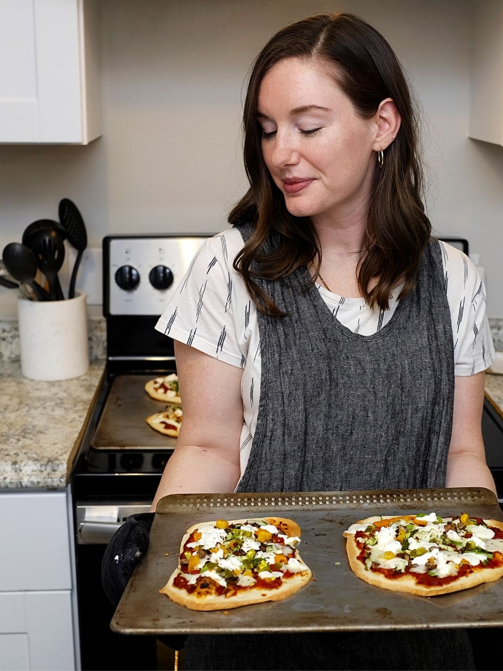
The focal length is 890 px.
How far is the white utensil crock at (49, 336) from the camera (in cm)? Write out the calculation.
Endpoints: (53, 300), (53, 380)
Actual size ≈ 17.5 cm
Size in the image = 380 − 300 = 80 px
Distance from the camera = focal length × actual size / size in the image = 890 × 17.5 / 80 = 194.7 cm
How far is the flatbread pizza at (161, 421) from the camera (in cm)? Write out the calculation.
Endpoints: (145, 420), (182, 420)
Actual size ≈ 7.1 cm
Size in the image = 182 − 145 = 37 px
Distance from the camera = focal length × actual size / size in the image = 890 × 7.1 / 37 = 170.8 cm
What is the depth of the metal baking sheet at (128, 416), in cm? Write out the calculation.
Endpoints: (91, 440), (175, 441)
Actual size ≈ 16.9 cm
Size in the image = √((175 − 91)² + (441 − 440)²) = 84 px
Distance from the camera = focal length × actual size / size in the image = 890 × 16.9 / 84 = 179.1 cm
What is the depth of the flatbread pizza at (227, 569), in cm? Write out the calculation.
Endpoints: (160, 592), (309, 569)
Actual size ≈ 19.0 cm
Size in the image = √((309 − 160)² + (592 − 569)²) = 151 px
Distance from the camera = focal length × actual size / size in the image = 890 × 19.0 / 151 = 112.0 cm
